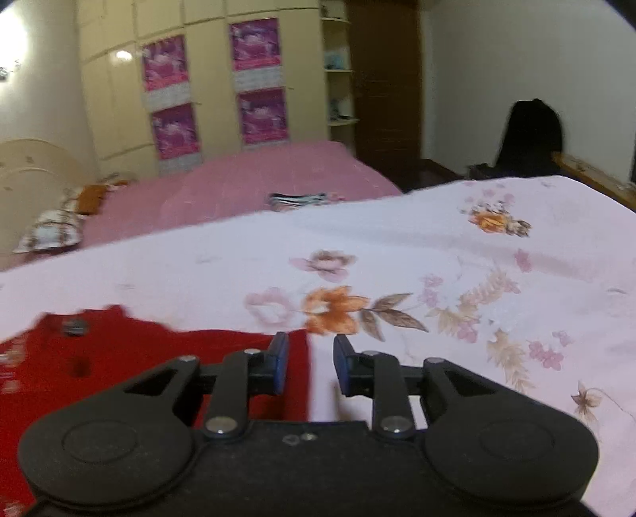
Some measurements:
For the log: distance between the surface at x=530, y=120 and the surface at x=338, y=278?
~2.13 metres
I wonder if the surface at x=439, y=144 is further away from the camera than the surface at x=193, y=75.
Yes
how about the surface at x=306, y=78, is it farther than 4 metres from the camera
No
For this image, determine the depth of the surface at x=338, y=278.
~0.27 metres
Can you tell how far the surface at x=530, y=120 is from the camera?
~1.39 metres
